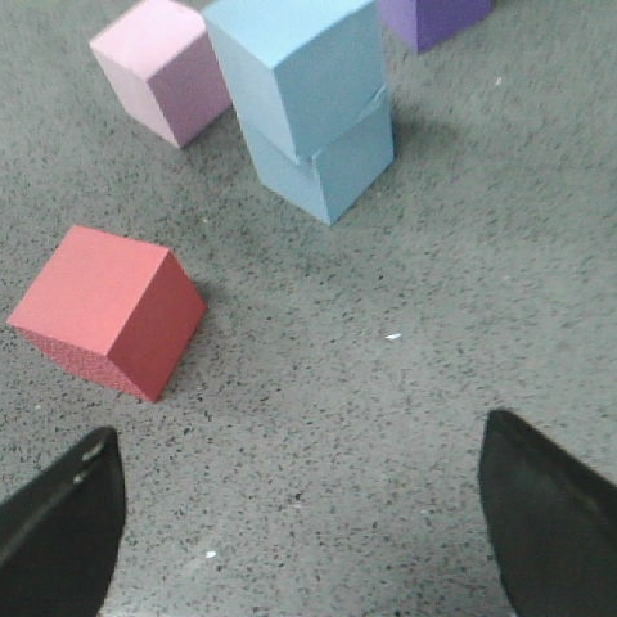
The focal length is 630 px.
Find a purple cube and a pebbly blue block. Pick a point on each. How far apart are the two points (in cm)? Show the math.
Purple cube: at (423, 25), depth ~ 41.9 cm
Pebbly blue block: at (301, 61), depth ~ 28.2 cm
Difference across the image ~ 11.0 cm
Depth difference = 41.9 - 28.2 = 13.7 cm
Straight-line distance = sqrt(difference across the image**2 + depth difference**2) = sqrt(11.0**2 + 13.7**2) = 17.6 cm
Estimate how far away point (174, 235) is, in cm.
39.7
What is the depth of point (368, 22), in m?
0.291
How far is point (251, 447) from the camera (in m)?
0.317
